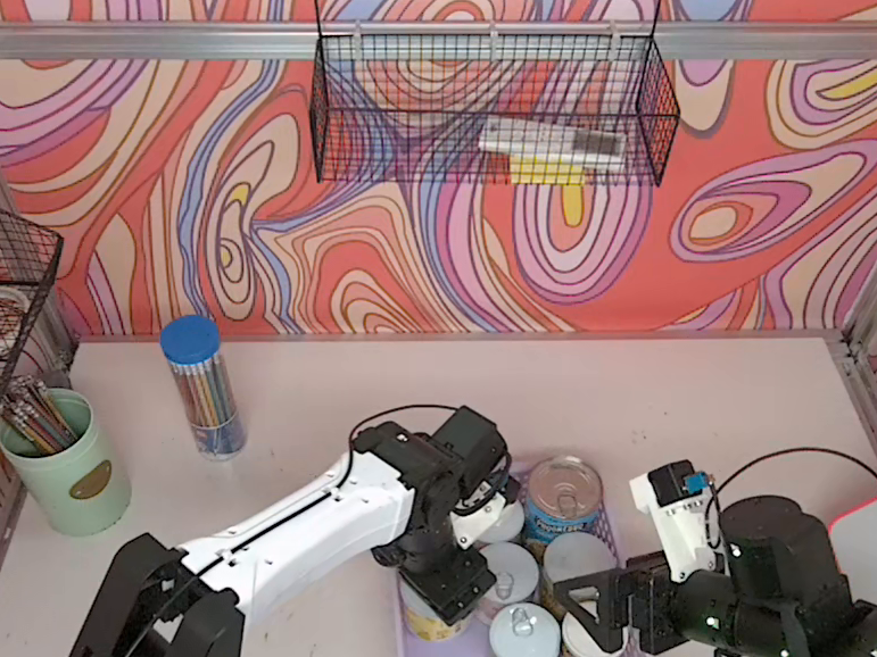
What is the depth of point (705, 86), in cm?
98.1
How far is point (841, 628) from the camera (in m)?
0.581
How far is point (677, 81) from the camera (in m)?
0.975
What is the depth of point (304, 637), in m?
0.925
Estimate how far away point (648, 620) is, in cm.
65.2
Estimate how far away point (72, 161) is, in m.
1.041
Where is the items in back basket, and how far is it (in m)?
(540, 152), 0.922 m
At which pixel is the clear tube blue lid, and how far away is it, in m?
(191, 348), 0.944 m
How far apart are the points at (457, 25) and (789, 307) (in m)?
0.667
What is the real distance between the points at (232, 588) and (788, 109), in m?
0.891
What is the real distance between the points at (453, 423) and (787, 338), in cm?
75.7
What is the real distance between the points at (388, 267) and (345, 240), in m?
0.079
